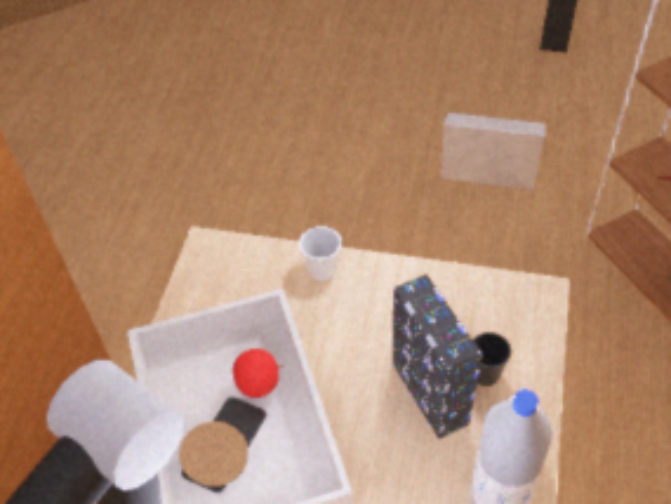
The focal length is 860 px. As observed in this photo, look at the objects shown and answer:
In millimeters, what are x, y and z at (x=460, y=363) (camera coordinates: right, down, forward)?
(173, 155, 1181)

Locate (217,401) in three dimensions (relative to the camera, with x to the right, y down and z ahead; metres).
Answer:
(-0.190, 0.244, 1.399)

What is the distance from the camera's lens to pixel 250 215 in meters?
2.748

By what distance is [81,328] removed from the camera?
1974 millimetres

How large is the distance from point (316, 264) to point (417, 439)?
0.352 meters

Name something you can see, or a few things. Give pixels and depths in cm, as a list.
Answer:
- box [434, 356]: 120.4 cm
- coaster [213, 453]: 131.6 cm
- bottle [509, 460]: 106.9 cm

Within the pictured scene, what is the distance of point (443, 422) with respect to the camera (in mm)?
1301

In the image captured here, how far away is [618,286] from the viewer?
8.239ft

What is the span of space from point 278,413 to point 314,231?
1.094 feet

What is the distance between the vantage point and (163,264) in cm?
263.7

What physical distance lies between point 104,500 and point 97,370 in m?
0.126

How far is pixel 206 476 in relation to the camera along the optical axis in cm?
129.2

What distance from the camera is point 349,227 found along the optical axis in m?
2.699

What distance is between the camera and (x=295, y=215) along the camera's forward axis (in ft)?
8.989
